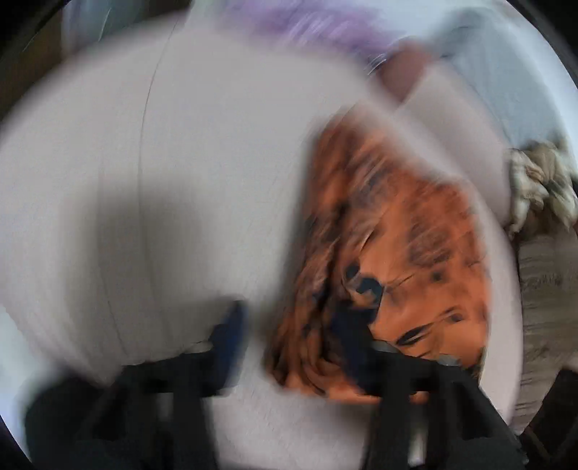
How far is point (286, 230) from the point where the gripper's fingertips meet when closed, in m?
0.059

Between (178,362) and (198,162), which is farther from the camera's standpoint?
(198,162)

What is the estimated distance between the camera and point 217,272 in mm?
135

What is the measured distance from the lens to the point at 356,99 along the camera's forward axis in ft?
1.068

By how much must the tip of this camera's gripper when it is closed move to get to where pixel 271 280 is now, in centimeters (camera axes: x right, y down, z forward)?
(-1.1, -1.3, 1.7)

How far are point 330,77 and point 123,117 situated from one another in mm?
351

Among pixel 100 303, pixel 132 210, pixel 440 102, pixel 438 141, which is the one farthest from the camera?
pixel 438 141

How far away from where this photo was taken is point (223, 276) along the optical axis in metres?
0.136

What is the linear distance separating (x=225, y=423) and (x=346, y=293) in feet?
0.371

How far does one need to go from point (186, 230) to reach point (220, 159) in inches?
2.68

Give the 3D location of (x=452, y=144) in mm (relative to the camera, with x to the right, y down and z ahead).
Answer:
(475, -297, 462)

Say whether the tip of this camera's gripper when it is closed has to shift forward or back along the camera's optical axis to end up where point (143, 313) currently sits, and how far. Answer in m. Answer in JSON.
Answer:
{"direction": "back", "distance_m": 0.021}

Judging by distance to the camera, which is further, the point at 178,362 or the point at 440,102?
the point at 440,102

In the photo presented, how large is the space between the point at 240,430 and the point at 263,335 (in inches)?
2.77

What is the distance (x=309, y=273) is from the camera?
0.415 ft

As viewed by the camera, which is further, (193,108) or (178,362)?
(193,108)

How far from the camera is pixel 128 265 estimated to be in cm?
11.3

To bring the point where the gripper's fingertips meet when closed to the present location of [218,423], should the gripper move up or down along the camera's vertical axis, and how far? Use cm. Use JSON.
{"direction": "down", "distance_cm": 7.6}

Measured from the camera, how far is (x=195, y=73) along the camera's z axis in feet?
0.651

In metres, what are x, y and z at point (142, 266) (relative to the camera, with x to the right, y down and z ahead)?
(-0.090, 0.011, 0.117)

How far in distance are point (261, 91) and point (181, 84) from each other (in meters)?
0.099

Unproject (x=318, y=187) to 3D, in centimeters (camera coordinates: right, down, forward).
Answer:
(2.3, -4.4, 15.9)

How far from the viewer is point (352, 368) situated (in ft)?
0.242

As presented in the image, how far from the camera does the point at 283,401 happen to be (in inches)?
4.94

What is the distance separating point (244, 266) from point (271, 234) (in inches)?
1.23

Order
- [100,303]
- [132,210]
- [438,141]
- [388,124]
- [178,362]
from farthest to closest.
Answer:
1. [438,141]
2. [388,124]
3. [132,210]
4. [100,303]
5. [178,362]

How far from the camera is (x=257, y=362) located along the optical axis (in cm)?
12.8
